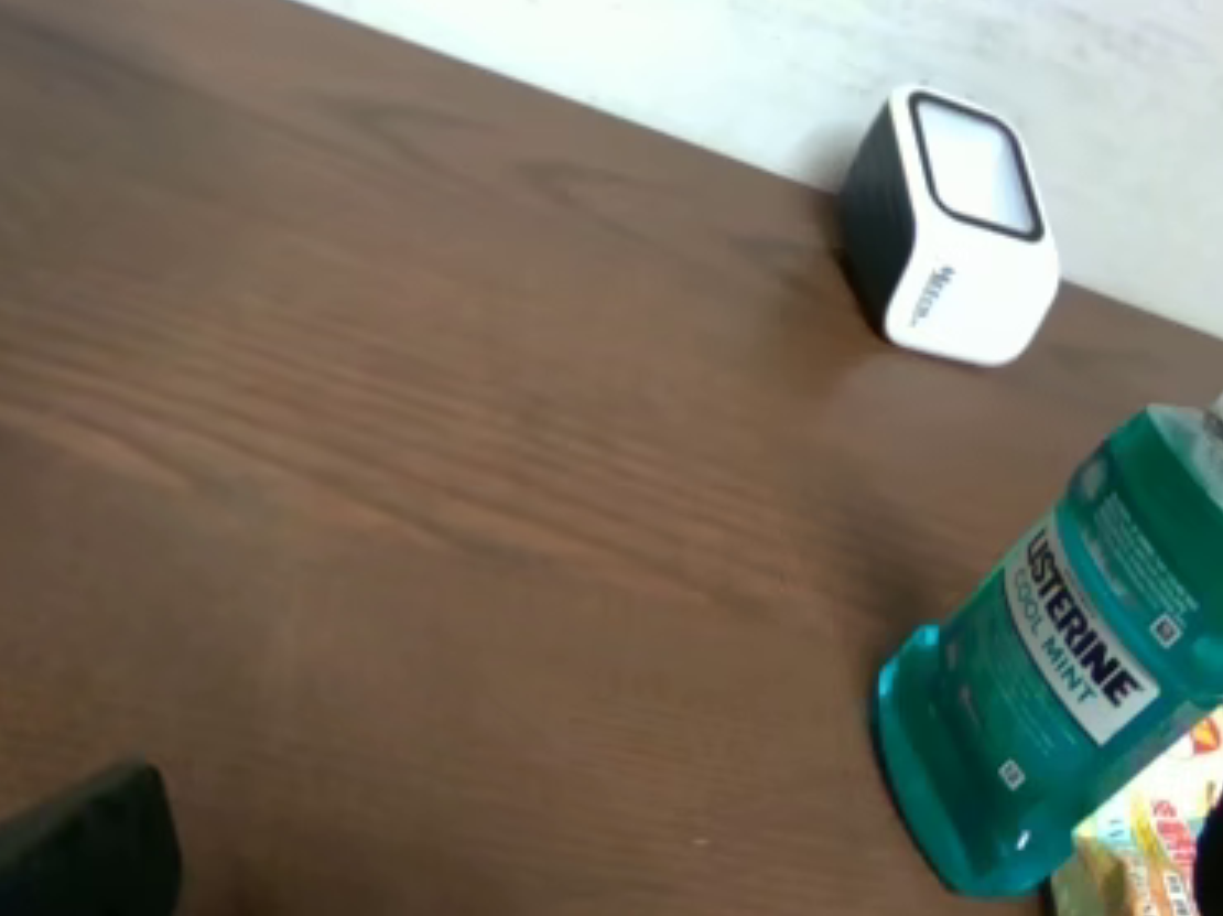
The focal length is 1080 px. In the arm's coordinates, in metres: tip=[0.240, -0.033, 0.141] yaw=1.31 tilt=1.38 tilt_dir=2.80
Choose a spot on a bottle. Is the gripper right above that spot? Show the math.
Bottle: at (1155, 596)
Going straight down, the gripper lands: below the picture
Gap right in the picture ≈ 0.135 m
Gap up in the picture ≈ 0.118 m
Picture right, in the arm's axes = (cos(yaw), sin(yaw)) = (cos(1.31), sin(1.31)) = (0.258, 0.966)
Picture up, in the arm's axes = (-sin(yaw), cos(yaw)) = (-0.966, 0.258)
Move = gap right * picture right + gap up * picture up = 0.135 * (0.258, 0.966) + 0.118 * (-0.966, 0.258) = (-0.079, 0.161) m
Target = tip + move = (0.240, -0.033) + (-0.079, 0.161) = (0.161, 0.128) m
Length of the move = sqrt((-0.079)^2 + 0.161^2) = 0.179 m
Lined up (within 0.02 m)? 0.179 >= 0.02, so no
